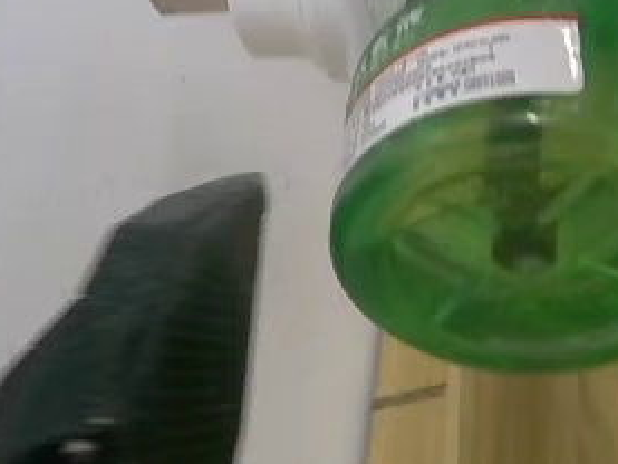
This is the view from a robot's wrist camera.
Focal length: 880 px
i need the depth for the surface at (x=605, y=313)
9.8 cm
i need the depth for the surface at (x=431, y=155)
8.9 cm
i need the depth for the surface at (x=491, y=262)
9.7 cm
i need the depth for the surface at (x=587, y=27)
8.9 cm
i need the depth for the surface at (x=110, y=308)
7.6 cm
